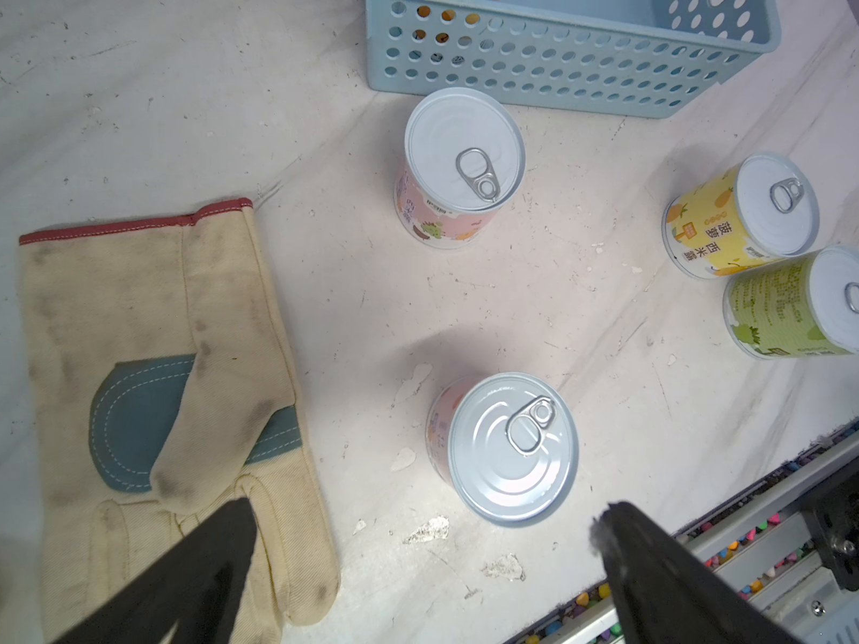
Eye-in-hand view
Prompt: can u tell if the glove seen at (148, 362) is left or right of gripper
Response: left

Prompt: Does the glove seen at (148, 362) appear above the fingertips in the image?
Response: yes

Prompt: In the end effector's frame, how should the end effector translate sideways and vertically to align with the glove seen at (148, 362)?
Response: left by 0.165 m, down by 0.029 m

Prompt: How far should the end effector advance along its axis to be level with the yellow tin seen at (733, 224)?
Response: about 0.193 m

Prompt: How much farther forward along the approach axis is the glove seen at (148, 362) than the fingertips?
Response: about 0.115 m

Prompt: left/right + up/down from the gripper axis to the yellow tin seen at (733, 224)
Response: right by 0.213 m, up by 0.028 m

